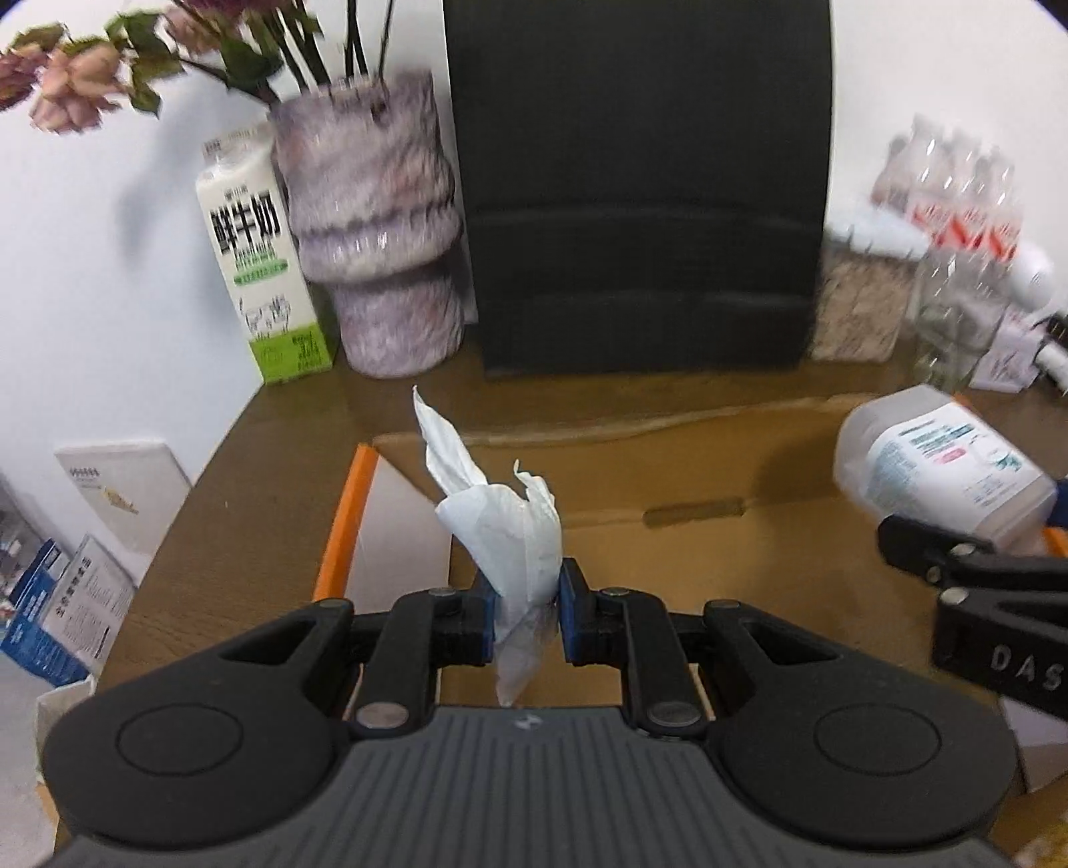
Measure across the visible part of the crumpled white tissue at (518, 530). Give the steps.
Real size ~ 2.8 cm
Edge pixels: (464, 548), (558, 517)
Size in pixels = sqrt((558 - 464)**2 + (548 - 517)**2) = 99 px
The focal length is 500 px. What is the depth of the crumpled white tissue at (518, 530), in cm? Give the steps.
Distance from the camera = focal length * real size / size in pixels = 500 * 2.8 / 99 = 14.1 cm
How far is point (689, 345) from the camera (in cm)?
35.7
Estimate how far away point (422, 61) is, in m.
0.312
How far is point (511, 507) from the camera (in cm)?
13.3
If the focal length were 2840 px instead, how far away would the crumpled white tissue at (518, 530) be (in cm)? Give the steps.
Distance from the camera = focal length * real size / size in pixels = 2840 * 2.8 / 99 = 80.3 cm
